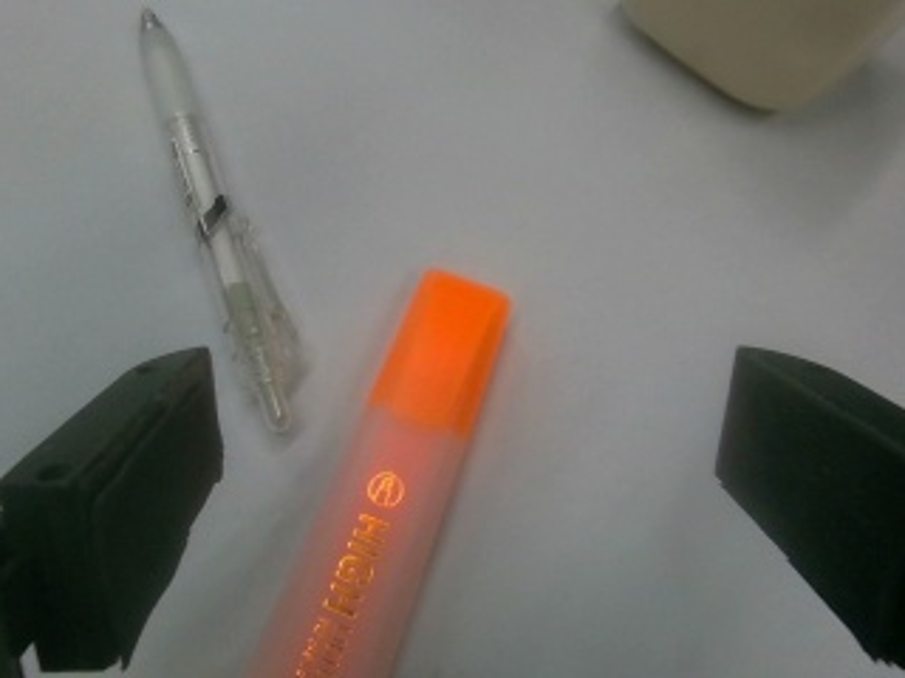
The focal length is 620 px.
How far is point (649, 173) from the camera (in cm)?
19.2
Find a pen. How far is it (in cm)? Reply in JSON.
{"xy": [258, 326], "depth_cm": 14.8}
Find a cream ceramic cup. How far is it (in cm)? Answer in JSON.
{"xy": [770, 49], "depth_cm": 18.2}
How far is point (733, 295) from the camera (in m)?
0.175
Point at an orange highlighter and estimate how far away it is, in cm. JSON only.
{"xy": [343, 611], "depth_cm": 11.7}
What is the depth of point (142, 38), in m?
0.192
